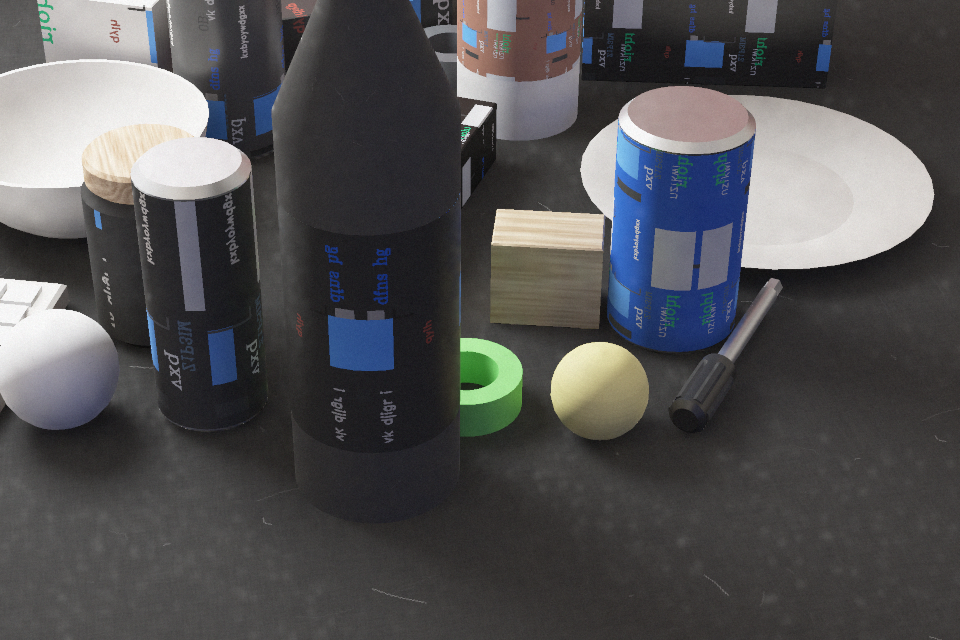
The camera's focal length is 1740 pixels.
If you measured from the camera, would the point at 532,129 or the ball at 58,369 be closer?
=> The ball at 58,369 is nearer.
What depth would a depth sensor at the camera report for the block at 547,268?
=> Depth: 88.2 centimetres.
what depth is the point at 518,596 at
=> Depth: 73.7 centimetres.
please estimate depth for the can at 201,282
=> I'd estimate 77.5 centimetres.
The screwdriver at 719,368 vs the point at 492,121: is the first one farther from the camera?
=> No
